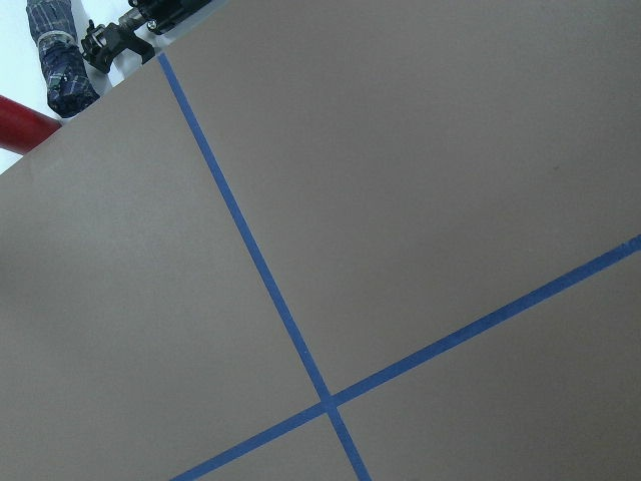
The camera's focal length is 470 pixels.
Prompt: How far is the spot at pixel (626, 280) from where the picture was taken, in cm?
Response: Estimated at 35.1 cm.

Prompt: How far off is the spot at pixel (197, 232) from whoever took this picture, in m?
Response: The spot at pixel (197, 232) sits about 0.462 m away.

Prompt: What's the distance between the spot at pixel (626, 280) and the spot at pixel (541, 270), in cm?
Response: Roughly 6.0 cm.

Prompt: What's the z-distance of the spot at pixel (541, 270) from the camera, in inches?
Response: I'd estimate 14.5 in.

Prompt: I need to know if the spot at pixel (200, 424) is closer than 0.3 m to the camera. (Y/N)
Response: N

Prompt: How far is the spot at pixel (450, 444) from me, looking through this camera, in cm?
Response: Close to 37.3 cm.

